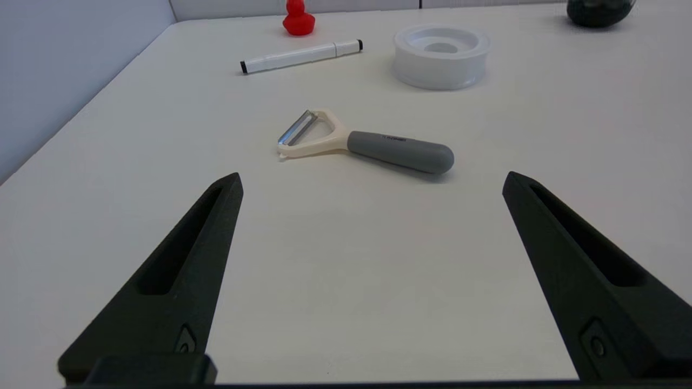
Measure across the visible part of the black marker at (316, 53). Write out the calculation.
True span ≈ 15.4 cm
Opposite edges: (241, 68), (361, 45)
Apparent span = √((361 − 241)² + (68 − 45)²) = 122 px
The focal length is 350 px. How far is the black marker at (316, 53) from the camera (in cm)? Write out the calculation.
Depth = focal length × true span / apparent span = 350 × 15.4 / 122 = 44.2 cm
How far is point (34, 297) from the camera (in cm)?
20.8
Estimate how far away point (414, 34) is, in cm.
40.4
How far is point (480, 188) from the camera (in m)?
0.258
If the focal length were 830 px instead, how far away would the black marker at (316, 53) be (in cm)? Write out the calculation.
Depth = focal length × true span / apparent span = 830 × 15.4 / 122 = 104.8 cm
